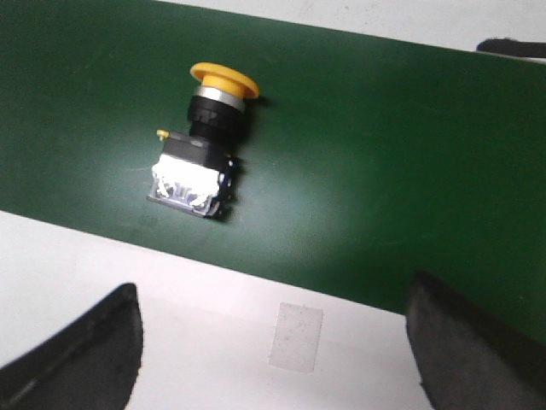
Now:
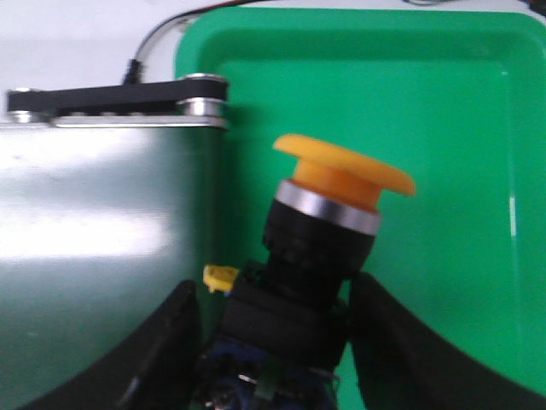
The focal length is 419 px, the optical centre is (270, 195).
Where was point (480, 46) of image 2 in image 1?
out of view
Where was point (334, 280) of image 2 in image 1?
on the gripper
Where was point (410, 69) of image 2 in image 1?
out of view
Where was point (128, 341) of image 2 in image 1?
on the gripper
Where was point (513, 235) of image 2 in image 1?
out of view
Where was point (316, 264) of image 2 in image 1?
moved
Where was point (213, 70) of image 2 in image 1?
out of view
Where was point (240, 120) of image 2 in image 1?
out of view
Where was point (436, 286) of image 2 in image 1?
out of view
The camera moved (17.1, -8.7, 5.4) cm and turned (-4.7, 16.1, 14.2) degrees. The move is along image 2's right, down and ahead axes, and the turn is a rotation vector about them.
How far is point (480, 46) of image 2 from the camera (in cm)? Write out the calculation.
In image 1: out of view, so can't triangulate
Depth by eye ≈ 29.8 cm
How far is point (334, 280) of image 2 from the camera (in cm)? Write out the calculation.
In image 1: it moves with the camera, so can't triangulate
Depth by eye ≈ 10.6 cm
